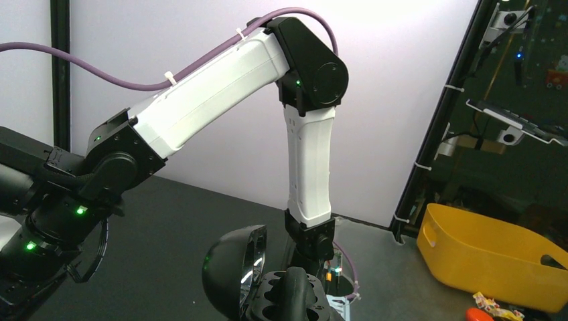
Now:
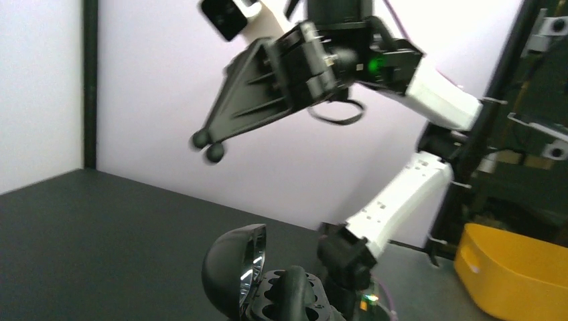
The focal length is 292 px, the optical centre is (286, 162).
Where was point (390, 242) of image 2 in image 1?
[359, 222]
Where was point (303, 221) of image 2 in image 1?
[277, 202]
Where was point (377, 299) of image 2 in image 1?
[341, 270]
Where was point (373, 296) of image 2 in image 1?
[338, 268]
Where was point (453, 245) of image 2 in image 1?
[416, 224]
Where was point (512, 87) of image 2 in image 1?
[469, 75]
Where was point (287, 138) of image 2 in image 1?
[261, 121]
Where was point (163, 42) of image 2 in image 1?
[137, 23]
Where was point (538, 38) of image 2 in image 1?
[493, 30]
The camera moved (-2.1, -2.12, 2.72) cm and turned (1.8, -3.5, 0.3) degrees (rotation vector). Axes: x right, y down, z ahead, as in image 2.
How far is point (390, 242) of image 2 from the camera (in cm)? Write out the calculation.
Same point in image 1: (359, 222)
Lens distortion: small
Corrected for the turn = (359, 222) rotated by (-1.8, 3.5, -0.3) degrees = (379, 232)
Parallax in x = 379 - 390 = -11 px
Pixels from centre = 379 - 286 = 93 px
Depth = (focal length * move right - pixels from centre * move ahead) / parallax = (292 * (-2.1) - 93 * 2.72) / (-11) = (-613.2 - 252.96) / (-11) = -866.16 / (-11) = 78.7 cm
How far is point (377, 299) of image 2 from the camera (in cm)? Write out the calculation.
Same point in image 1: (341, 270)
Lens distortion: small
Corrected for the turn = (341, 270) rotated by (-1.8, 3.5, -0.3) degrees = (361, 282)
Parallax in y = 282 - 299 = -17 px
Pixels from centre = 282 - 162 = 120 px
Depth = (focal length * move down - pixels from centre * move ahead) / parallax = (292 * (-2.12) - 120 * 2.72) / (-17) = (-619.04 - 326.4) / (-17) = -945.44 / (-17) = 55.6 cm
